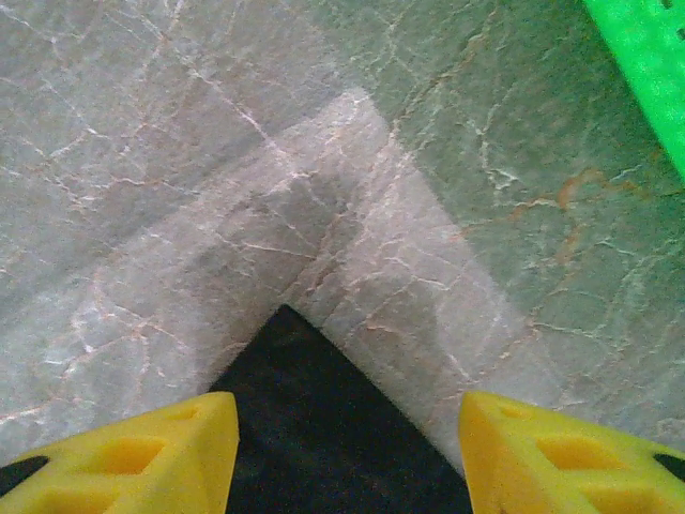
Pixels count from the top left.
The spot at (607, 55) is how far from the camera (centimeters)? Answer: 12
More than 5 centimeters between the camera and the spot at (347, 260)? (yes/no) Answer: Yes
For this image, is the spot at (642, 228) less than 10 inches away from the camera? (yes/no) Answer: Yes
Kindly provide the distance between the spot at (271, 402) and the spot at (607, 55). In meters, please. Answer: 0.14
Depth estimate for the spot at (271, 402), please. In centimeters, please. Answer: 12
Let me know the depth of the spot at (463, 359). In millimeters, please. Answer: 125
